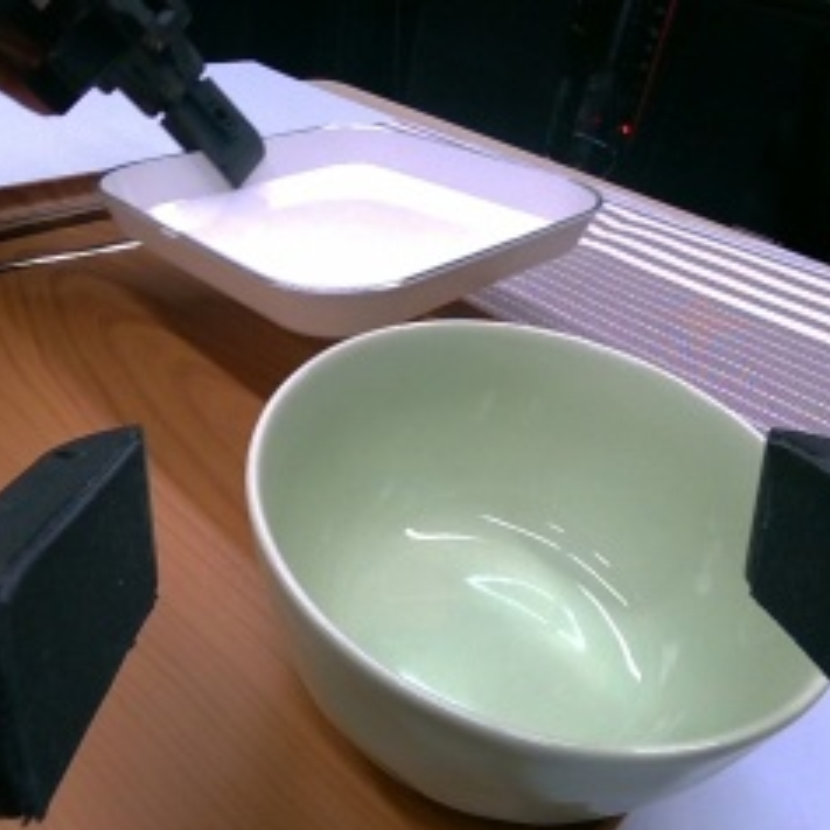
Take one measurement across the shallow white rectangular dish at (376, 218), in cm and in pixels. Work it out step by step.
Actual span ≈ 17.1 cm
Edges: (169, 262), (582, 186)
Span in pixels = √((582 − 169)² + (262 − 186)²) = 420 px
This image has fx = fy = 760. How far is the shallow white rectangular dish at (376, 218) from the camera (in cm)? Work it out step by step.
Distance from the camera = focal length × actual span ÷ span in pixels = 760 × 17.1 ÷ 420 = 30.9 cm
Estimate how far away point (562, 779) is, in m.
0.122
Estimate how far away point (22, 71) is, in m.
0.287
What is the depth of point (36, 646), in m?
0.067
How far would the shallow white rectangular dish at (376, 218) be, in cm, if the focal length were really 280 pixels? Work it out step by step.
Distance from the camera = focal length × actual span ÷ span in pixels = 280 × 17.1 ÷ 420 = 11.4 cm
